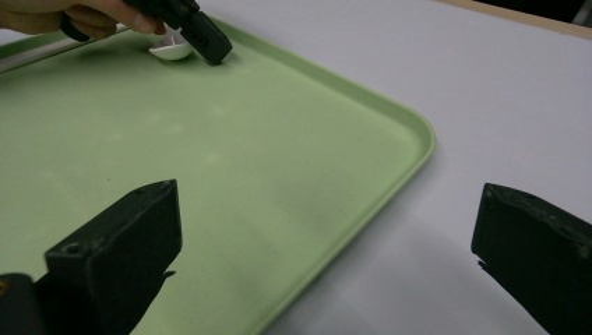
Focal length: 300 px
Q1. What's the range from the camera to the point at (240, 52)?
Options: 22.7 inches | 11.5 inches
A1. 11.5 inches

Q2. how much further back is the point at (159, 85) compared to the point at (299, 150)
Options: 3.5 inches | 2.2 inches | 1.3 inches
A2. 2.2 inches

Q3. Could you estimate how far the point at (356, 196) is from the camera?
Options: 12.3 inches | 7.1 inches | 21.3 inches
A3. 7.1 inches

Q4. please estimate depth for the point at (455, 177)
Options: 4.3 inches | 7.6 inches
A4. 7.6 inches

